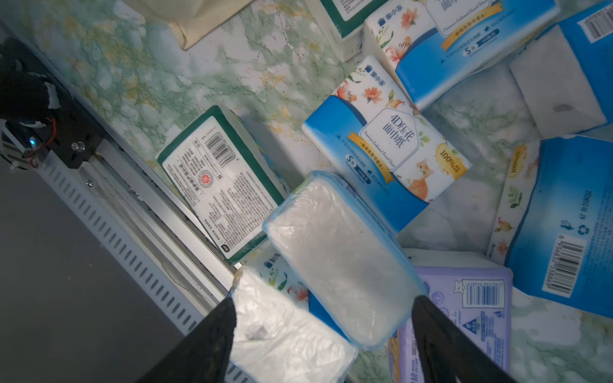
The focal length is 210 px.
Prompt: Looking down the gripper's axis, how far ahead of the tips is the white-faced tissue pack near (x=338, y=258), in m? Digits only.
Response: 0.039

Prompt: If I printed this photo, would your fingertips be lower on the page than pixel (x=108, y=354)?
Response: no

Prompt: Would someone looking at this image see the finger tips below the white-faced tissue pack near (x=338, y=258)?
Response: yes

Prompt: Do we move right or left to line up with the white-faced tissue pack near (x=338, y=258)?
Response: right

